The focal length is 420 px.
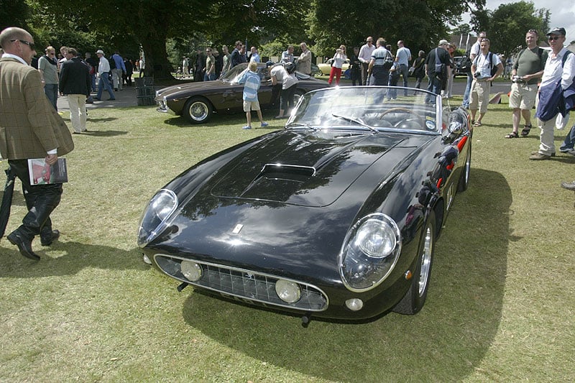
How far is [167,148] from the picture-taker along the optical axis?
803 centimetres

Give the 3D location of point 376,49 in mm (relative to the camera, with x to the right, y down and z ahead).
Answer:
(2452, -3879, 11430)

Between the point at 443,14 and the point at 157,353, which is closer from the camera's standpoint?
the point at 157,353

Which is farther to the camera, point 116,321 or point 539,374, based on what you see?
point 116,321

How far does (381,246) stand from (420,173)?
88 cm

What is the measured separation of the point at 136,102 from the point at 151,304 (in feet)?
44.4

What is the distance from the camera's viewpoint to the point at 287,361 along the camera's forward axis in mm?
2488

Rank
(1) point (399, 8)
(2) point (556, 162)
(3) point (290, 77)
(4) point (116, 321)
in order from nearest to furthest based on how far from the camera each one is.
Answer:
(4) point (116, 321) → (2) point (556, 162) → (3) point (290, 77) → (1) point (399, 8)

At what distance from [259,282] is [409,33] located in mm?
34375

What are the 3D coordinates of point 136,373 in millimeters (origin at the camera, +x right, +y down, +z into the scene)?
(-868, 1048, 2404)

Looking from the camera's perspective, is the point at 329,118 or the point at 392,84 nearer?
the point at 329,118

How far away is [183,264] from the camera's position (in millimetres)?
2598

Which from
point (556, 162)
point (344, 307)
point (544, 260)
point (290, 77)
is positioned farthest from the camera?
point (290, 77)

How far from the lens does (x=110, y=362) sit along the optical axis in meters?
2.50

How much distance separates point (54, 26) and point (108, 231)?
106ft

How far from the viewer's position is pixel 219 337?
271cm

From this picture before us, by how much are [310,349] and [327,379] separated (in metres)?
0.28

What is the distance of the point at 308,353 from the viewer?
2.55 metres

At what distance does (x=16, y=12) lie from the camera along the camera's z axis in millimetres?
24578

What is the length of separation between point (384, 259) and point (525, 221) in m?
2.79

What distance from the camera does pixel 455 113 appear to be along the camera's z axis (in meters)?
4.80

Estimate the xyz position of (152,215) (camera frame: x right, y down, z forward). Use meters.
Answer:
(-0.94, 0.17, 2.92)

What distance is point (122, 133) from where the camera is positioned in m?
9.67
